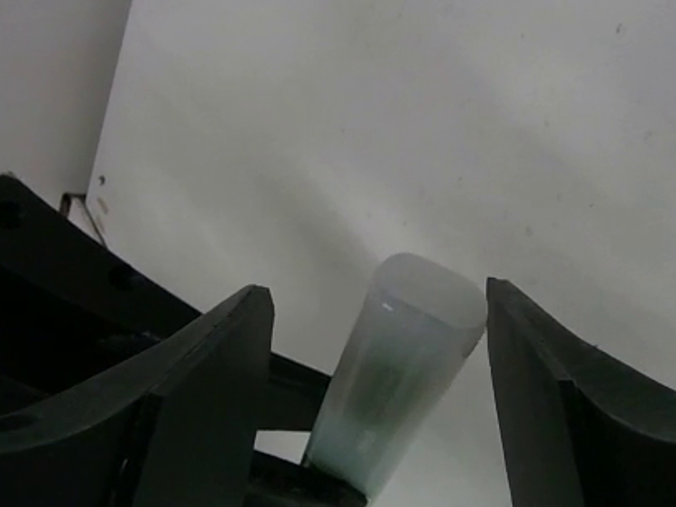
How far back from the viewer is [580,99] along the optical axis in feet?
0.781

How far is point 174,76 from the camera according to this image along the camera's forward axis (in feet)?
1.682

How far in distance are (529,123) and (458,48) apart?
0.176 feet

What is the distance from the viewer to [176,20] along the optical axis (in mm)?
508

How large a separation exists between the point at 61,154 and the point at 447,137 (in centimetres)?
51.1

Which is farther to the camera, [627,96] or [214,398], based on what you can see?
[627,96]

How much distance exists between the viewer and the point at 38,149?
66.7cm

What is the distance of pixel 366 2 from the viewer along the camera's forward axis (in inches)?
13.13

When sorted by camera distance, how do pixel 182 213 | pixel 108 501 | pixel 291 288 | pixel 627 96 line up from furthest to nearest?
pixel 182 213 > pixel 291 288 > pixel 627 96 > pixel 108 501

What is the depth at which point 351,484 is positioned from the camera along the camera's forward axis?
0.171 m

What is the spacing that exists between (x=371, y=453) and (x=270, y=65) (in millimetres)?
301

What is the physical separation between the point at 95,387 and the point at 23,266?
91mm

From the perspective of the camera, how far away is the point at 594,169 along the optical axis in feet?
0.772

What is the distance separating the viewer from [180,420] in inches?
3.64

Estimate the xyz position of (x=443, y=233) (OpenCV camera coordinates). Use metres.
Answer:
(0.049, -0.009, 0.297)

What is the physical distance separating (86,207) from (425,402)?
0.605m

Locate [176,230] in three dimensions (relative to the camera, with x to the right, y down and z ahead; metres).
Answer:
(-0.123, -0.018, 0.516)

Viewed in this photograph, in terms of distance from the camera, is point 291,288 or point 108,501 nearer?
point 108,501

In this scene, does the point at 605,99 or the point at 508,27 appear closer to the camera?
the point at 605,99

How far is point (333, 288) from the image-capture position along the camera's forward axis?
36.4cm

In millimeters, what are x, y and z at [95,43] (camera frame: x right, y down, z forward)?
(-231, -201, 634)

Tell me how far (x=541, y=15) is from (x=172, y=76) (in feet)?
1.117

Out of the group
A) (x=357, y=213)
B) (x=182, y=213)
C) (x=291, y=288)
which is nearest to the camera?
(x=357, y=213)
